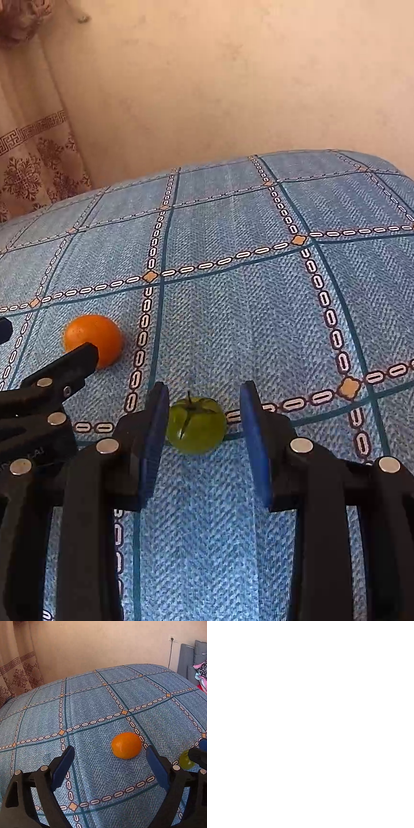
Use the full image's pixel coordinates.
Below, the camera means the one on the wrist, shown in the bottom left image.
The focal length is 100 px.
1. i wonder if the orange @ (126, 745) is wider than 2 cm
Yes.
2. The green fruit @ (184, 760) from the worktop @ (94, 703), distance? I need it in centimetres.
20.7
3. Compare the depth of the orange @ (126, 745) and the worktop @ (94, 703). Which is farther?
worktop
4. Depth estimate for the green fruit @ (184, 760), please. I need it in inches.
4.3
